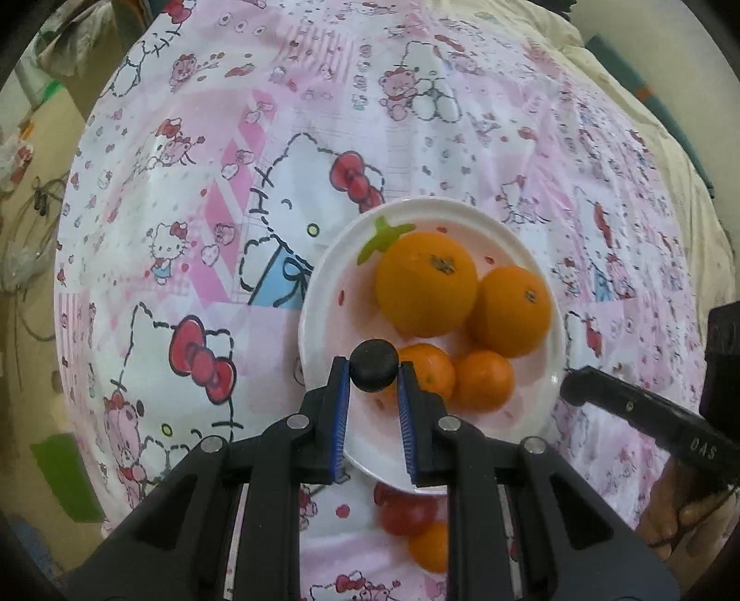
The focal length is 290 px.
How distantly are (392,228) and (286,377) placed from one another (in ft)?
0.37

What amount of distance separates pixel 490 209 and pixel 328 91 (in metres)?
0.18

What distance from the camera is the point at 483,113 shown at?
0.27 m

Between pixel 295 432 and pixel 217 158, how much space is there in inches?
6.80

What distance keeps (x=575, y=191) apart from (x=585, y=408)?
0.793ft

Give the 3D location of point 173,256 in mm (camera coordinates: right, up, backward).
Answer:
(-113, 23, -132)

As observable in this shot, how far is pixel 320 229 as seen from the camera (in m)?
0.18

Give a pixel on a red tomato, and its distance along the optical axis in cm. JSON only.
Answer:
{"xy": [407, 510], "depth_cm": 13.5}

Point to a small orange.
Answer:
(429, 548)

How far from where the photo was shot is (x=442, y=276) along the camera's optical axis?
0.476 ft

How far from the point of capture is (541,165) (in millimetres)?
263

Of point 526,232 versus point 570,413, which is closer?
point 570,413

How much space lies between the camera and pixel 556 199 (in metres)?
0.25

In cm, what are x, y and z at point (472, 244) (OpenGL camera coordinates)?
(7.6, 3.9, -20.4)

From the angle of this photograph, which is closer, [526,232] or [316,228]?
[316,228]

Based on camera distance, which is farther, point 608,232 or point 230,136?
point 608,232

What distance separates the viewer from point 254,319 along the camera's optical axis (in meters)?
0.15

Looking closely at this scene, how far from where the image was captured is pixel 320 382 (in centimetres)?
14.2

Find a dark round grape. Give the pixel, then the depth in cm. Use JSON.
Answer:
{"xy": [374, 358], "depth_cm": 11.7}

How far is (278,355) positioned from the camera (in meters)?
0.15
